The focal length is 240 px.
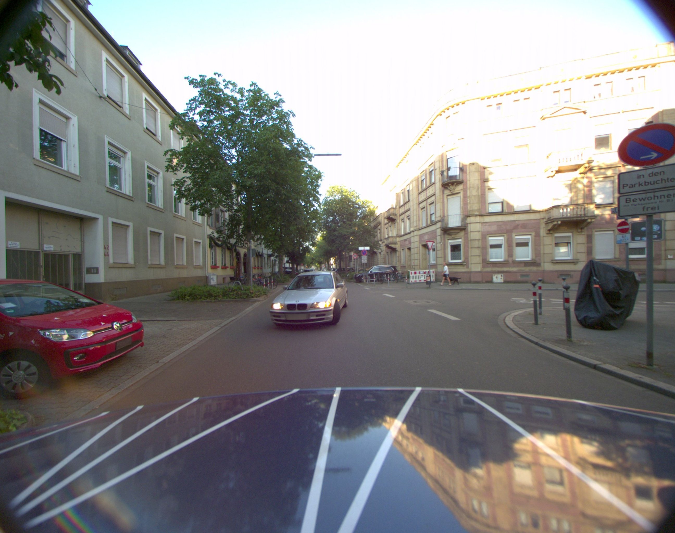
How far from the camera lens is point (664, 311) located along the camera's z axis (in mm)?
7636

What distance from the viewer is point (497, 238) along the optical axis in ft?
57.5

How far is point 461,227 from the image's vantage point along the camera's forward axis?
1759 centimetres

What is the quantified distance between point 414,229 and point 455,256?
6641 millimetres

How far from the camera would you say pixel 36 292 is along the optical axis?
3998 mm

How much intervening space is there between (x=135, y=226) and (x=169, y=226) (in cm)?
298

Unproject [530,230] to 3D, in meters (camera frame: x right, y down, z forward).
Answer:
(13.62, -2.75, 16.81)

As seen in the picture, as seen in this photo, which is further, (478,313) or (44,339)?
(478,313)

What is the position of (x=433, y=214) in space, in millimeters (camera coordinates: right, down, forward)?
(8580, -4930, 21566)

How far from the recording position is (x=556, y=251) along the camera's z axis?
16.6 meters

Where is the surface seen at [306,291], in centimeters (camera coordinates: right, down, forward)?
(-109, 75, 790)

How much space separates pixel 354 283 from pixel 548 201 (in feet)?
55.1

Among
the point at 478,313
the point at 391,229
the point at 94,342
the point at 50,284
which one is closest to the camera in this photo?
the point at 94,342

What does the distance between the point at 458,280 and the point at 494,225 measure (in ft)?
15.8

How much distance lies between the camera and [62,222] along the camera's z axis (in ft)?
31.0

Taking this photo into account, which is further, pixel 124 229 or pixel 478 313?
pixel 124 229

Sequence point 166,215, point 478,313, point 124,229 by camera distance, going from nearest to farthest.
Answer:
point 478,313 < point 124,229 < point 166,215

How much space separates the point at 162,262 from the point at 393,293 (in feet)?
47.0

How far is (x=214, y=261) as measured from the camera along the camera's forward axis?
22354 millimetres

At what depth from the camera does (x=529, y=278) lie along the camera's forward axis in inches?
664

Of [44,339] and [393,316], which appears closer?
[44,339]

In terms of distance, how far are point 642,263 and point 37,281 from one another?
1220 inches

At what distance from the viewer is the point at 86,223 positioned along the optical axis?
10.2 meters
